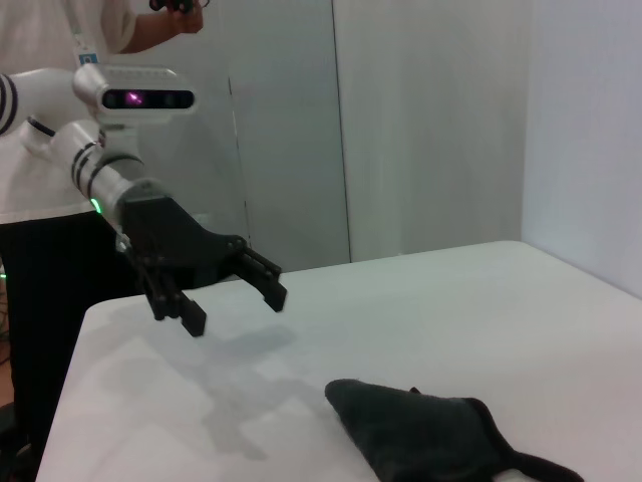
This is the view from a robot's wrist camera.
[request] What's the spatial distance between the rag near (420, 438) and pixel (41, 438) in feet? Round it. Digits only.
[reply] 4
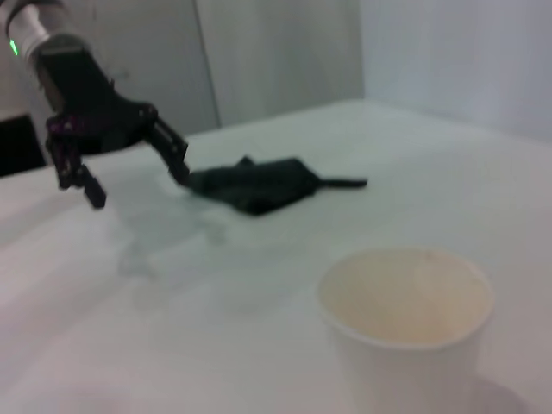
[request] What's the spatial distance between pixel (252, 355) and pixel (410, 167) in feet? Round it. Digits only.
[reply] 1
